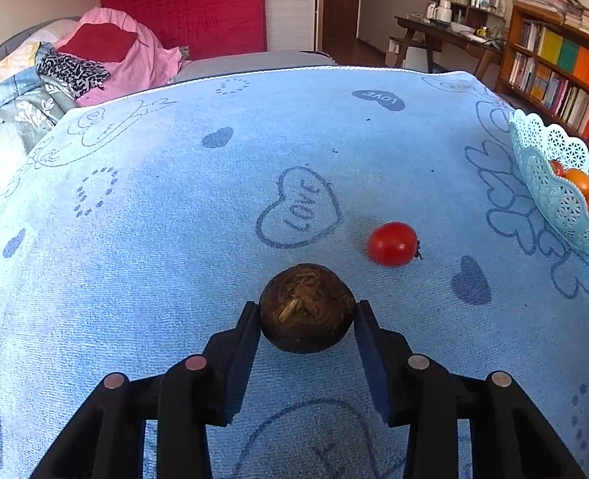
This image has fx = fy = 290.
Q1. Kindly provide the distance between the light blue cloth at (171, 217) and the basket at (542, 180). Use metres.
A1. Estimated: 0.278 metres.

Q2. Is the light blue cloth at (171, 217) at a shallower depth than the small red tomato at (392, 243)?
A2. Nope.

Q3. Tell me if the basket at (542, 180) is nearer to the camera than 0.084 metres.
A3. Nope.

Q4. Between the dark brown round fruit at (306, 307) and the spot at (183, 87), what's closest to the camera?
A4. That would be the dark brown round fruit at (306, 307).

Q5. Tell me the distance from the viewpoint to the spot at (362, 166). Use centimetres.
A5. I'd estimate 22.9 centimetres.

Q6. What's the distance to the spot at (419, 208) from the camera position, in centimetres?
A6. The camera is 19.6 centimetres from the spot at (419, 208).

